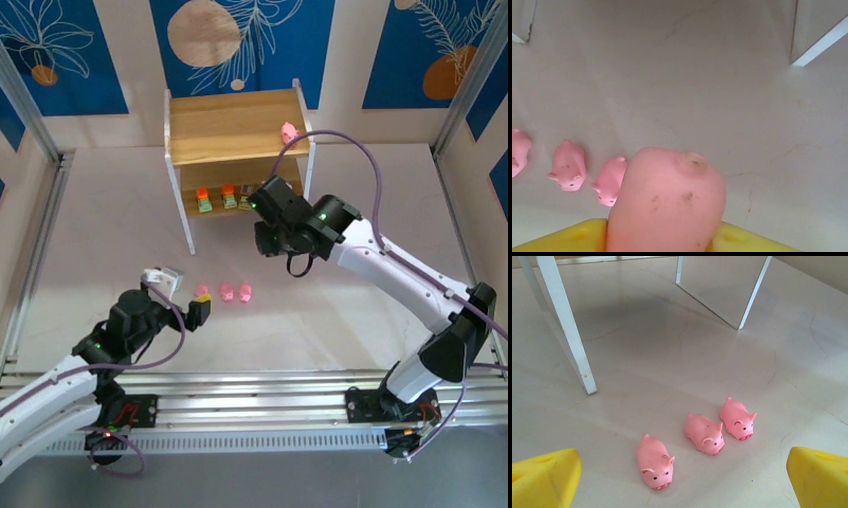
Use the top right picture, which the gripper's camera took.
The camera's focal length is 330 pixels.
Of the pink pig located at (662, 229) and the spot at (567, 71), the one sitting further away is the spot at (567, 71).
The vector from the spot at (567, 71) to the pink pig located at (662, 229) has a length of 29.2cm.
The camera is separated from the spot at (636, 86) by 33.1cm.
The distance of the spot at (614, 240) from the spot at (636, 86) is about 26.1cm.
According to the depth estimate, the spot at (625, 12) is 33.8cm from the camera.
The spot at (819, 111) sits 32.5cm from the camera.
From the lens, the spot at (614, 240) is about 8.1cm away.
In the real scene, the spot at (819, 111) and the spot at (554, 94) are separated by 26.2cm, point to point.
